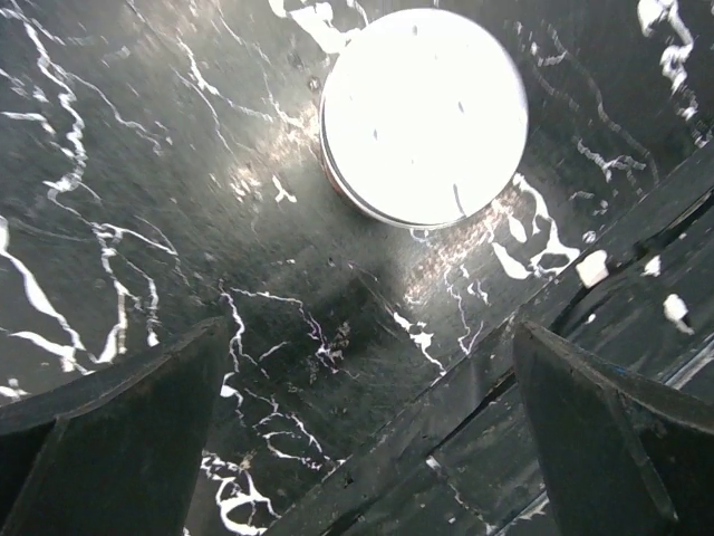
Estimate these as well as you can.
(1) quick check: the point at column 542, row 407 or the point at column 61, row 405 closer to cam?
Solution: the point at column 61, row 405
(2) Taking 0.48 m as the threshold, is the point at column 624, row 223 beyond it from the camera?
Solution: no
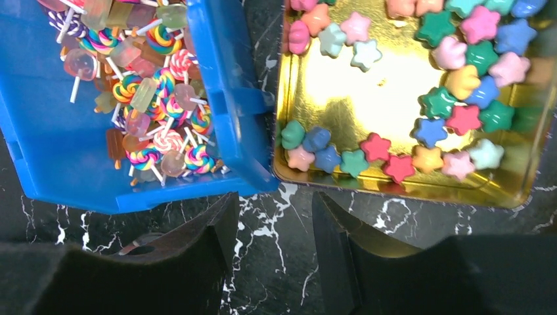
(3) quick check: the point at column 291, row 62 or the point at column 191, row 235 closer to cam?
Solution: the point at column 191, row 235
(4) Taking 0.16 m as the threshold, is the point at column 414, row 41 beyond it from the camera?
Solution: yes
